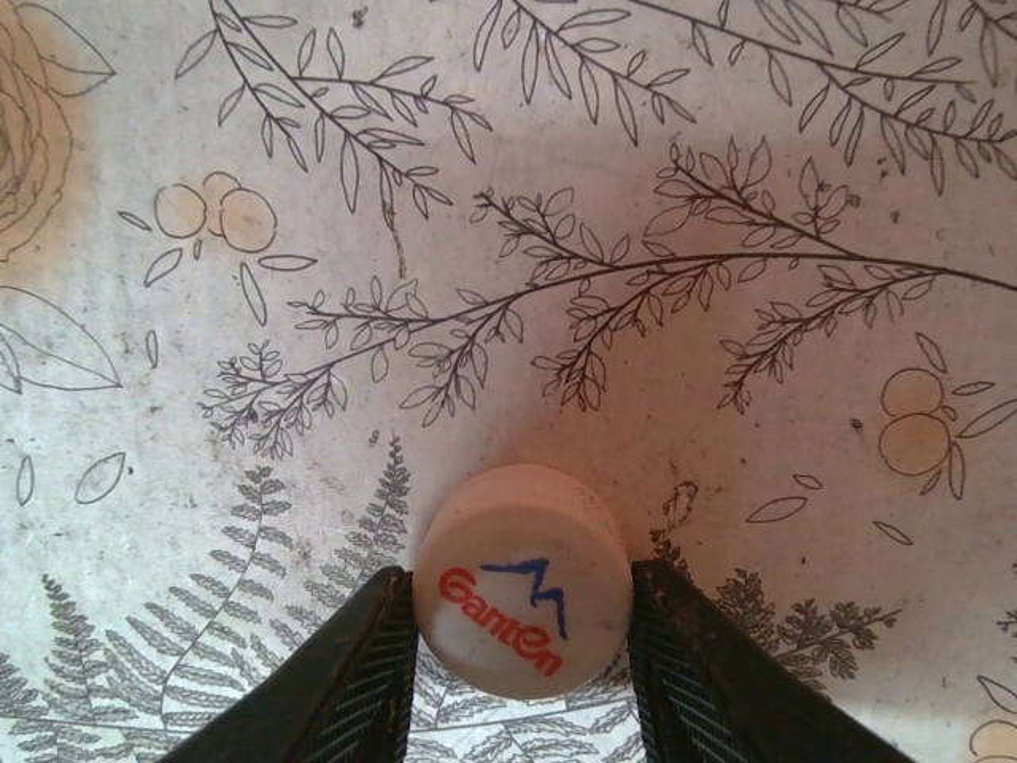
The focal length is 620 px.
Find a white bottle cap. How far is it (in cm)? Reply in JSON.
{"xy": [520, 576], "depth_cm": 8.5}
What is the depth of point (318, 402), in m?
0.10
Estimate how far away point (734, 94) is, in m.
0.08
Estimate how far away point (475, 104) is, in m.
0.09
